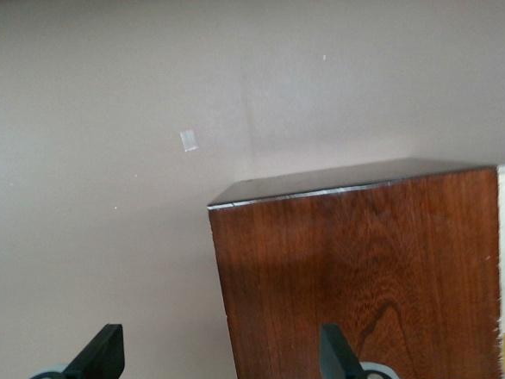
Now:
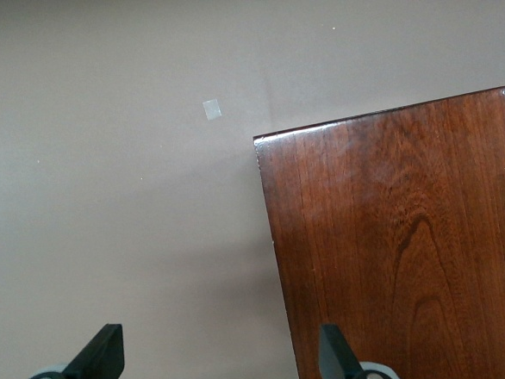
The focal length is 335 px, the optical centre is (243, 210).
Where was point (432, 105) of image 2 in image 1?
[409, 183]
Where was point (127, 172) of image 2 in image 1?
[100, 201]
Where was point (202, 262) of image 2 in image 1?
[175, 295]
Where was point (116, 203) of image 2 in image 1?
[90, 231]
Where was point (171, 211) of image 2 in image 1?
[146, 243]
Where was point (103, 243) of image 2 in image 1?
[77, 270]
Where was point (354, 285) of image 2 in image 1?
[312, 366]
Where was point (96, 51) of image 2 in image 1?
[69, 72]
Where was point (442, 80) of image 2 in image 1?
[442, 120]
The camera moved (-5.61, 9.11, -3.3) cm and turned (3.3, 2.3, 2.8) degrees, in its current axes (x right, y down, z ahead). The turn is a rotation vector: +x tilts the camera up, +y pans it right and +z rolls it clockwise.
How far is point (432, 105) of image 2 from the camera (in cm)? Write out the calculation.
Match in image 1: (409, 183)
Lens distortion: small
Without the rotation = (409, 183) rotated by (-3.3, -2.3, -2.8) degrees = (391, 195)
Parallax in y = 195 - 105 = 90 px
Pixels from centre = 195 - 210 = -15 px
Depth = (focal length * move down - pixels from centre * move ahead) / parallax = (335 * 9.11 - (-15) * (-3.3)) / 90 = (3051.85 - 49.5) / 90 = 3002.35 / 90 = 33.4 cm
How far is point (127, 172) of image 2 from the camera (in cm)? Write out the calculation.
Match in image 1: (100, 201)
Lens distortion: small
Without the rotation = (100, 201) rotated by (-3.3, -2.3, -2.8) degrees = (84, 228)
Parallax in y = 228 - 172 = 56 px
Pixels from centre = 228 - 210 = 18 px
Depth = (focal length * move down - pixels from centre * move ahead) / parallax = (335 * 9.11 - 18 * (-3.3)) / 56 = (3051.85 - (-59.4)) / 56 = 3111.25 / 56 = 55.6 cm
